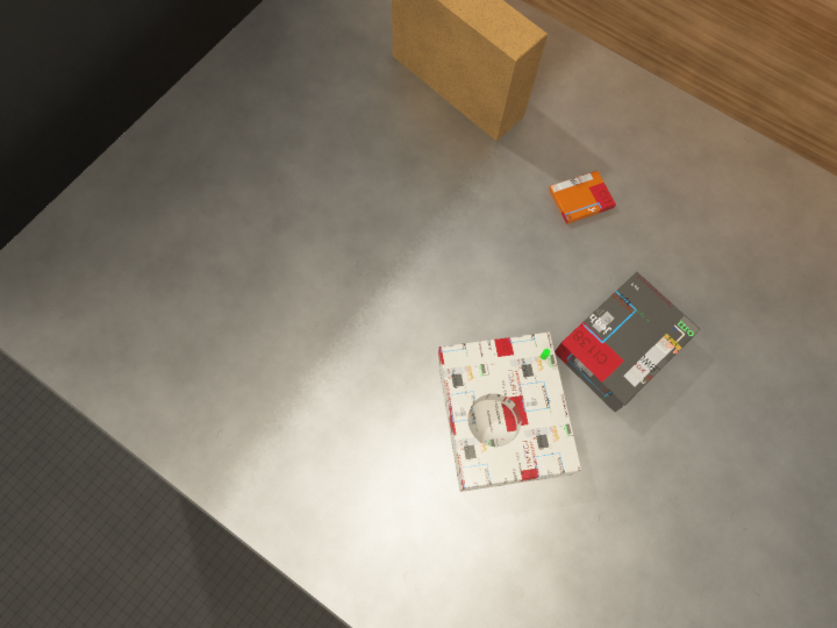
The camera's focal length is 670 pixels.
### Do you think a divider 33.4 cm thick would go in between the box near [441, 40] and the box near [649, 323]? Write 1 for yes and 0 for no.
0

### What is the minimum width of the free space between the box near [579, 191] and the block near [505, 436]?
12.3 cm

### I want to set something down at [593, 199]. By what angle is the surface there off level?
0 deg

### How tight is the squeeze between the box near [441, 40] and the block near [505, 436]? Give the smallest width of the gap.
21.4 cm

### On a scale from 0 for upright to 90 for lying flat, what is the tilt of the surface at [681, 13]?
0 deg

